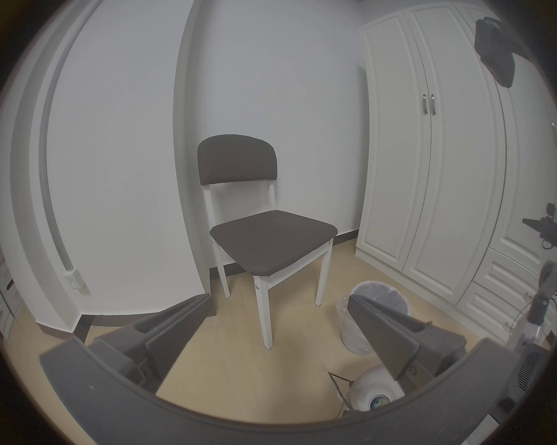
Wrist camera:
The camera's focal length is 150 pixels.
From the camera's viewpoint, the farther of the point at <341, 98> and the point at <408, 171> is the point at <341, 98>.
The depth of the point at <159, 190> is 40.0 cm.
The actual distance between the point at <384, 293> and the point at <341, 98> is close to 124.8 cm.
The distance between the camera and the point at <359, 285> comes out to 51.3 cm.
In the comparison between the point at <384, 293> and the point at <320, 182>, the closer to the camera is the point at <384, 293>.
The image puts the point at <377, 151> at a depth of 77.5 cm.
